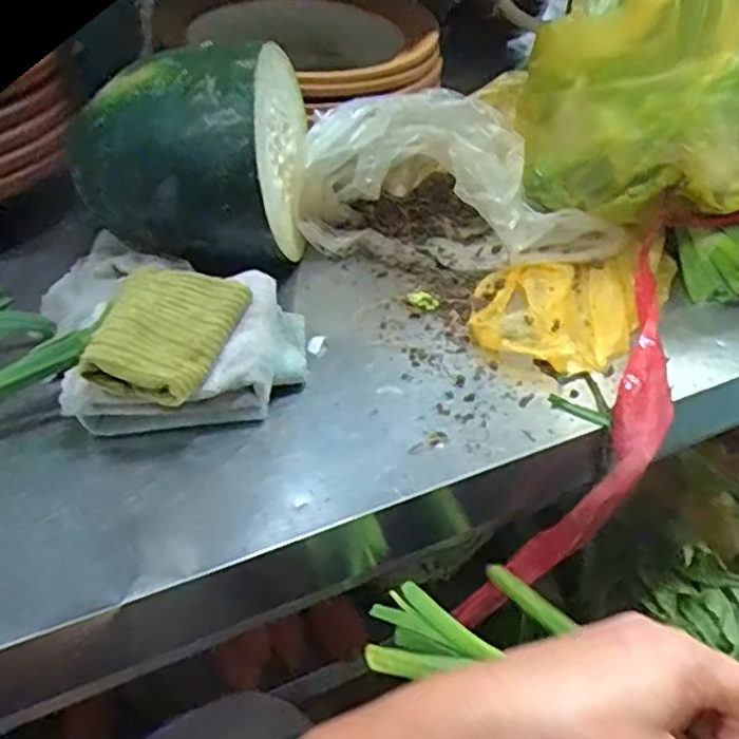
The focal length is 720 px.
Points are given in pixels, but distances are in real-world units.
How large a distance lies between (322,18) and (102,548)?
0.612m

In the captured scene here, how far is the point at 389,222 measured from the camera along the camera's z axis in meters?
0.709

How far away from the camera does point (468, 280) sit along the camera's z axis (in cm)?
64.1

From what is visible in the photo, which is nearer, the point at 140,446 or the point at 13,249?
the point at 140,446

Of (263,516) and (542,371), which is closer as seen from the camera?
(263,516)

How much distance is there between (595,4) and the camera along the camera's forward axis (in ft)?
2.225

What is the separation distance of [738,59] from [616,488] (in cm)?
32.9

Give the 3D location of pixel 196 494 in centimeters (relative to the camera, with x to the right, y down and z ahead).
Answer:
(-10.8, 7.8, 45.4)

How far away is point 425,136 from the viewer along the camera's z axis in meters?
0.596

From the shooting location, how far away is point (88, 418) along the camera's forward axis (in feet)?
1.569

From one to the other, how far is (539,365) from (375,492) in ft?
0.591

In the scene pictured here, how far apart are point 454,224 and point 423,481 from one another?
0.336 m

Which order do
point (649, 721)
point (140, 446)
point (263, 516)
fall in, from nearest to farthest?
point (649, 721) → point (263, 516) → point (140, 446)

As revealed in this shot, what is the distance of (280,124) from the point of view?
0.636 m

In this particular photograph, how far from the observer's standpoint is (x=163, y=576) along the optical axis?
40.0 centimetres

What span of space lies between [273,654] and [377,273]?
36.2 centimetres

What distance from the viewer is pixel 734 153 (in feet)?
1.948

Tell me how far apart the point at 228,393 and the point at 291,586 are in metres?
0.131

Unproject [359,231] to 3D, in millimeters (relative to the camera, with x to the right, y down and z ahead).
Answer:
(-10, -132, 697)

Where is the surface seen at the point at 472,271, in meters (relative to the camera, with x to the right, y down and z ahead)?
(0.092, -0.088, 0.650)

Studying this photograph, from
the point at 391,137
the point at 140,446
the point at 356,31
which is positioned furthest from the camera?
the point at 356,31

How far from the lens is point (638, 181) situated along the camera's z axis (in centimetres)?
61.2
